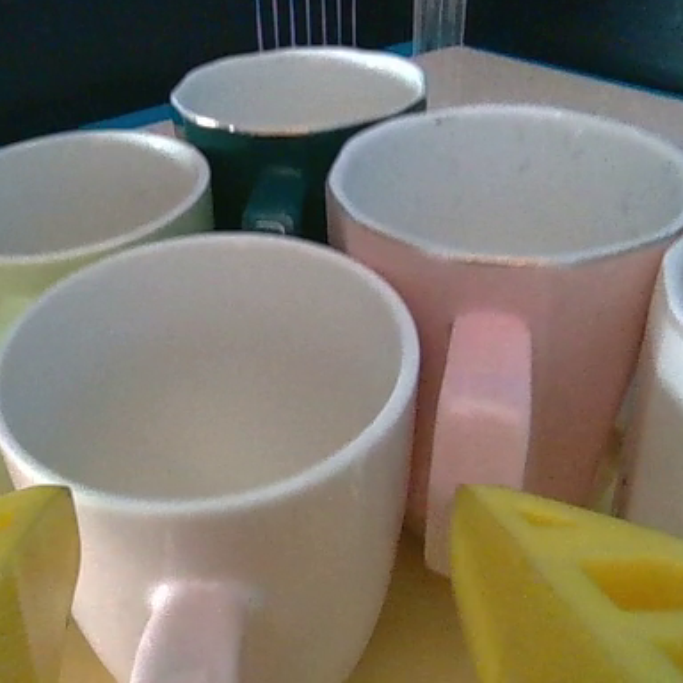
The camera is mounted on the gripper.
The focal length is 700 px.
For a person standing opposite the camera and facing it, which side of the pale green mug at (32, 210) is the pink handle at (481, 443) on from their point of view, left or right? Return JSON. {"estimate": "left"}
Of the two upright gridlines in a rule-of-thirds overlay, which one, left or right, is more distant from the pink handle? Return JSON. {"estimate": "left"}
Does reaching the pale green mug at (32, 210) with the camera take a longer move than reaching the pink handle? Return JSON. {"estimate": "yes"}
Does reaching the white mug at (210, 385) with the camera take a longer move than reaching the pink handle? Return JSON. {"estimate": "yes"}
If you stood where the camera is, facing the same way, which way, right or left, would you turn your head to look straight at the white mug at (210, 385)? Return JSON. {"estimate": "left"}
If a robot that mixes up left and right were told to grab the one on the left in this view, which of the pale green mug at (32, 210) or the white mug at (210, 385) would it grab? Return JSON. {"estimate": "the white mug"}
